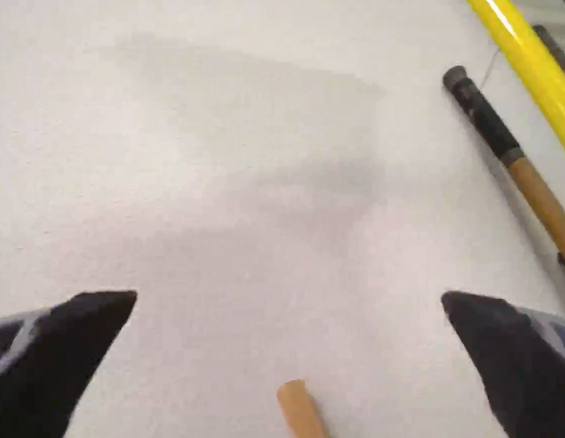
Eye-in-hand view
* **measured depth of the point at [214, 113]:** 55.1 centimetres.
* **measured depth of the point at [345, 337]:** 47.7 centimetres.
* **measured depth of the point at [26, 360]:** 7.8 centimetres.
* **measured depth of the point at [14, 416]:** 7.4 centimetres.
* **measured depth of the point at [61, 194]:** 44.1 centimetres.
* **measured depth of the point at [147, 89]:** 53.4 centimetres.
